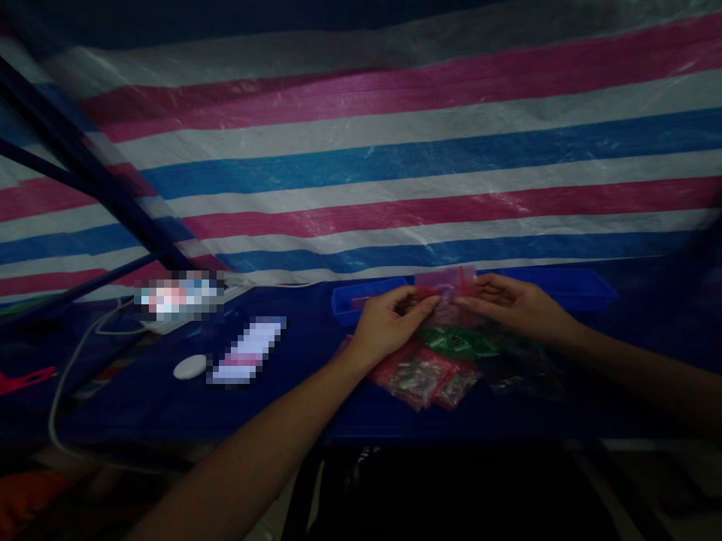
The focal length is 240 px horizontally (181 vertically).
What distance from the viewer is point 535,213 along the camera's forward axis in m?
0.507

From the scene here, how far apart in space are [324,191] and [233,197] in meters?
0.186

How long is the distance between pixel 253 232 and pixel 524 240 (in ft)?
2.053

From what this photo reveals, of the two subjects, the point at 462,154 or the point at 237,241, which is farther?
the point at 237,241

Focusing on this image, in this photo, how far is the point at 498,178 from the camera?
477 millimetres

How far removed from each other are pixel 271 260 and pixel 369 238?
0.898 feet

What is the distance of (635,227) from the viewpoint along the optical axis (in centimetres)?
48.5

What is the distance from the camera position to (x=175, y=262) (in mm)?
612

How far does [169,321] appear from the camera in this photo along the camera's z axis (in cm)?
50.3

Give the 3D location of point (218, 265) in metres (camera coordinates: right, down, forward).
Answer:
(-0.370, -0.018, 0.658)

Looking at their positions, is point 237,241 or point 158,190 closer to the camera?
point 158,190

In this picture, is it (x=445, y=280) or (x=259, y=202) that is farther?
(x=259, y=202)

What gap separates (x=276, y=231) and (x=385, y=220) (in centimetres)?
24.3

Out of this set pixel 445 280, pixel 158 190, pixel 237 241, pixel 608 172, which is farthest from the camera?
pixel 237 241

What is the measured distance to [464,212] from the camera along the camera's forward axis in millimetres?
515

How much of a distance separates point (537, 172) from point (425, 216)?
23.5cm

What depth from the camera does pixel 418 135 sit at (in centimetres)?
44.1

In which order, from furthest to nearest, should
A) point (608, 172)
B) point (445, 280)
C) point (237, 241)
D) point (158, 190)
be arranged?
point (237, 241) → point (158, 190) → point (608, 172) → point (445, 280)

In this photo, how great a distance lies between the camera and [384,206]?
0.509 metres

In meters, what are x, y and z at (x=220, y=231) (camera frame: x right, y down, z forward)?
(-0.330, -0.124, 0.601)

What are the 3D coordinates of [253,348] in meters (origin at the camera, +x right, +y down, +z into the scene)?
(-0.187, 0.182, 0.437)

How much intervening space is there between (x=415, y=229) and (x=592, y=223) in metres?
0.373

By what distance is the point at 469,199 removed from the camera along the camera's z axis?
49.7 cm
